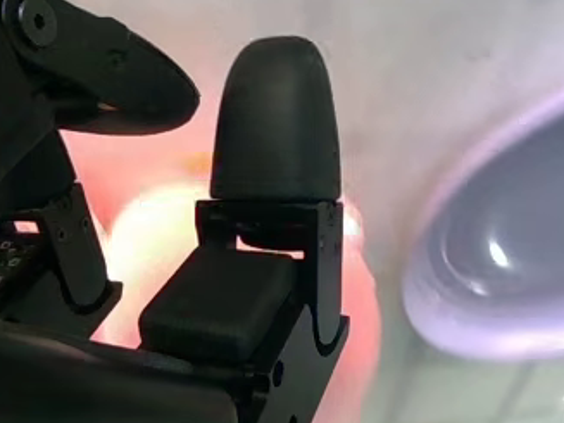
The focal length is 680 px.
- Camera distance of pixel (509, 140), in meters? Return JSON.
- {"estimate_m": 0.291}
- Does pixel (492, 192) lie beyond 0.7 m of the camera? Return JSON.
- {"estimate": false}
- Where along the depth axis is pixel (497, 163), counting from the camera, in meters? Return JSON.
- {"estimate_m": 0.305}
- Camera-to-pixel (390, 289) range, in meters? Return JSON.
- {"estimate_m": 0.368}
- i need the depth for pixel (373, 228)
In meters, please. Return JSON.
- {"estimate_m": 0.332}
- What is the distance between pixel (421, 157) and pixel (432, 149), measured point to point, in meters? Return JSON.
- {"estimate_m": 0.006}
